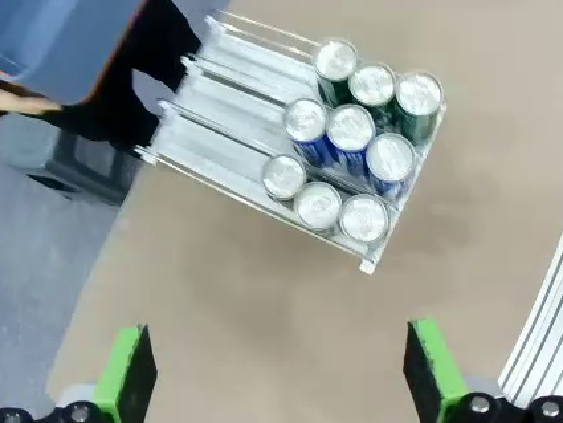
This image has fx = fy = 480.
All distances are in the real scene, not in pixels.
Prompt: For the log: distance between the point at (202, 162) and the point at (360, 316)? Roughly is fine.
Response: Around 31 cm, point to point.

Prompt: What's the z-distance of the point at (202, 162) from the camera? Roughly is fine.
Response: Close to 68 cm.

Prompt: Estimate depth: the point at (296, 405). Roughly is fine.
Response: Its depth is about 62 cm.

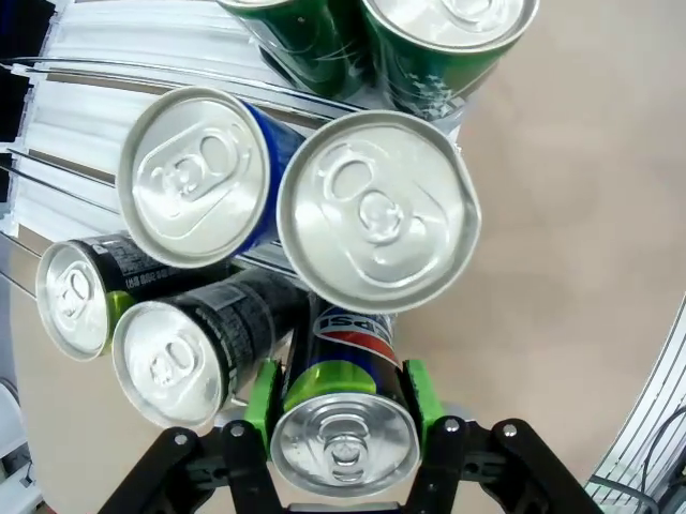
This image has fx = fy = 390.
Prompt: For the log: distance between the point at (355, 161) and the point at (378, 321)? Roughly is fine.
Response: Around 9 cm, point to point.

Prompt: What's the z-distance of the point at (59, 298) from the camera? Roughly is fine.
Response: Close to 14 cm.

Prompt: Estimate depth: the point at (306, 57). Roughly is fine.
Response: Its depth is about 14 cm.

